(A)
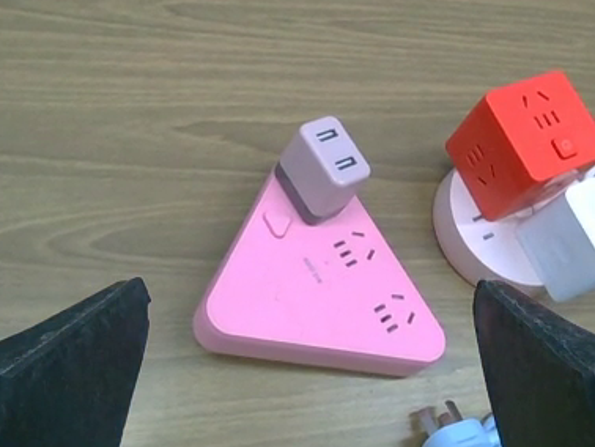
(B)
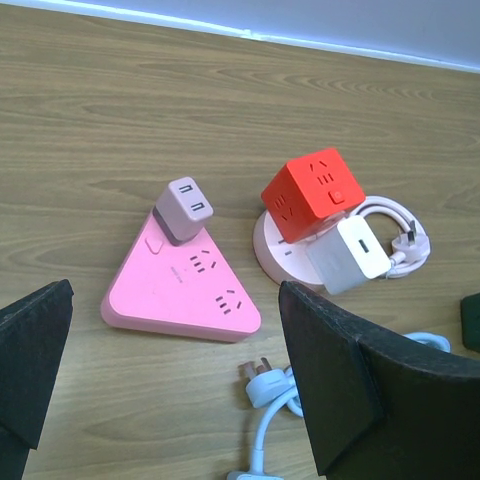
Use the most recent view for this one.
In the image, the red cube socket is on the right.
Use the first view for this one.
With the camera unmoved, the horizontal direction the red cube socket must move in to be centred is left.
